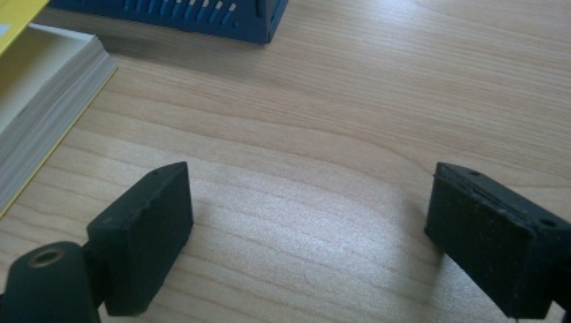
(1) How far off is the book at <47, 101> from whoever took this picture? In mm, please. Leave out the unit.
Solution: 110
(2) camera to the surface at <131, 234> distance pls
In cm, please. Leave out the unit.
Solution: 5.9
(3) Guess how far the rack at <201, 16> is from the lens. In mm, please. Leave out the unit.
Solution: 138
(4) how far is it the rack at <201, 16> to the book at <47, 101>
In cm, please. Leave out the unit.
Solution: 7.4
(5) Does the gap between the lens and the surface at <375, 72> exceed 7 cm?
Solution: yep
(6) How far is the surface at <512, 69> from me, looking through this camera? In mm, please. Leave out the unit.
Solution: 136
